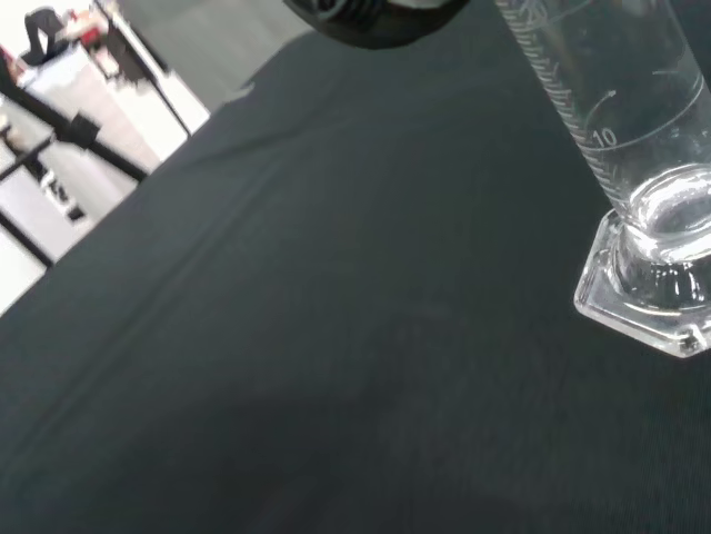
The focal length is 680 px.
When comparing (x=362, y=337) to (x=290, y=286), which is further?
(x=290, y=286)

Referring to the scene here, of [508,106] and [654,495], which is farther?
[508,106]

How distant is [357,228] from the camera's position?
1.386 feet

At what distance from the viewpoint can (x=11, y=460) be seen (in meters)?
0.414

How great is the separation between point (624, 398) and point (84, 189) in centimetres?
322.5

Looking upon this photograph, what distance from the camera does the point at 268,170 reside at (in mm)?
588

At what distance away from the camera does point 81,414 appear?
41.3cm

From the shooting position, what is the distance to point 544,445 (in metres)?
0.229

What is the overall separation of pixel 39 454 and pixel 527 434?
300mm

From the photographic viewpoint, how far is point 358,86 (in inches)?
25.56

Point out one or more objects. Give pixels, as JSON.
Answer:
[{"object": "graduated cylinder", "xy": [634, 189]}]

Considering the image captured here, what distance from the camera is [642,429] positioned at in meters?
0.216

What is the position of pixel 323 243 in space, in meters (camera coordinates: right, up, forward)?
(-0.022, 0.016, 0.429)

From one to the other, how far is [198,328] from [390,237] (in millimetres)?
135

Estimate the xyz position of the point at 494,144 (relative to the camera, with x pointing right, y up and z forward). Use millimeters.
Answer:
(84, 76, 417)

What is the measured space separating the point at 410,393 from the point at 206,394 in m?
0.130

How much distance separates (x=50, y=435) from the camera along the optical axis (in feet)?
1.351

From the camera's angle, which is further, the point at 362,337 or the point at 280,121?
the point at 280,121
